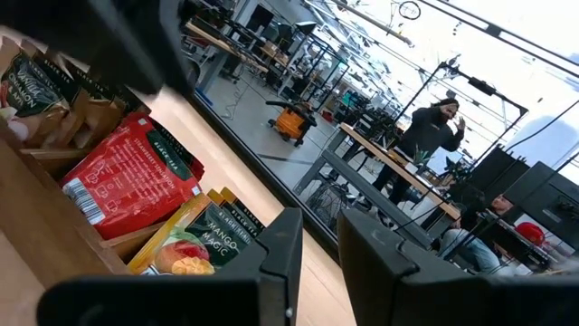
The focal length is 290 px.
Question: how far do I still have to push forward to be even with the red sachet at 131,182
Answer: Approx. 7.1cm.

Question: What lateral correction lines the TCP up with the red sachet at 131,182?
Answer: Best guess: 11.1cm left.

